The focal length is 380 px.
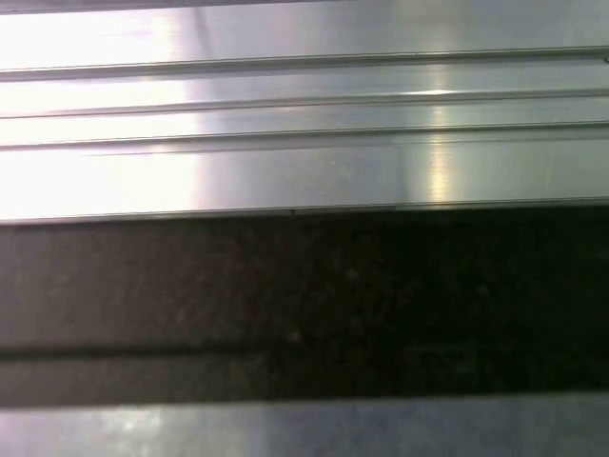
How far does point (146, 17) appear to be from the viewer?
7.83 inches

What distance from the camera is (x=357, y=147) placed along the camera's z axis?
20.8 cm

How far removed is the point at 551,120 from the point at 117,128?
0.24 meters

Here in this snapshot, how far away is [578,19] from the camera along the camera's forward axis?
0.20 m

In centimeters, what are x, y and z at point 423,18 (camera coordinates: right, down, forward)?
(6.5, -11.6, 20.2)

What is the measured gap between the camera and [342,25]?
201 millimetres

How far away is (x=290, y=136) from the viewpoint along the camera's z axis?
20.8cm

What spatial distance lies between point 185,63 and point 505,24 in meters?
0.17

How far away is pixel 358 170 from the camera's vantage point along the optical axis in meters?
0.21

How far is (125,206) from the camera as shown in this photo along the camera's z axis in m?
0.20

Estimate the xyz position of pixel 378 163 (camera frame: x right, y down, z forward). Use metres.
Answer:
(0.040, -0.038, 0.207)

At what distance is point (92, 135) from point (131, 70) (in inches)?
1.65

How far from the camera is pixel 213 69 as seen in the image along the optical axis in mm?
202

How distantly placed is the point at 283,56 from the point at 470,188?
0.406 feet

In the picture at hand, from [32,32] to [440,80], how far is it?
223 millimetres

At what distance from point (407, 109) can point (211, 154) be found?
0.364ft

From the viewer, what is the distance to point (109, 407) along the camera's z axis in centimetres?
17.4

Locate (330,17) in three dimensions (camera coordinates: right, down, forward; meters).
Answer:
(0.014, -0.115, 0.200)
